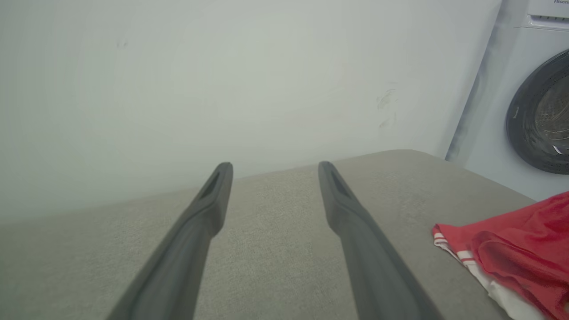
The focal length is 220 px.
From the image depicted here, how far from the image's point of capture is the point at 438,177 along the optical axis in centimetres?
46.3

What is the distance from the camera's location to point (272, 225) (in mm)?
313

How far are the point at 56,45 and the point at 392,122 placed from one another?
0.926 meters

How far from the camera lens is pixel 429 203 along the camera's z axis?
372 mm

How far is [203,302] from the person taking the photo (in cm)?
21.3

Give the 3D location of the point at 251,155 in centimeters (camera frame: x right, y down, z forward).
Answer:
(-8.9, 1.0, 61.9)

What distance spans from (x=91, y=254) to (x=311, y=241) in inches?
10.93

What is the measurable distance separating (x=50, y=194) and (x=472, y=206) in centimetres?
84.2

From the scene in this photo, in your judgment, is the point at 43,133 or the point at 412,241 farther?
the point at 43,133

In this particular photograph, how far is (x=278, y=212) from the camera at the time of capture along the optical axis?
34.1cm

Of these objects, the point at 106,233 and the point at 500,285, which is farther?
the point at 106,233

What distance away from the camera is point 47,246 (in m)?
0.269

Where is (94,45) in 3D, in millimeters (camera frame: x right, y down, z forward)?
(-352, -197, 392)

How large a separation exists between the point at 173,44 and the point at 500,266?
63.0cm

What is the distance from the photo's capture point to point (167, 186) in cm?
55.1

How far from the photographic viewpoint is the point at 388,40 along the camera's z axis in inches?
26.03

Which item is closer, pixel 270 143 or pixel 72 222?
pixel 72 222

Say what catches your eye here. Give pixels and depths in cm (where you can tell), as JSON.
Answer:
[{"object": "washing machine", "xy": [533, 110]}, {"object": "garment", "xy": [516, 249], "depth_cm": 23.8}]
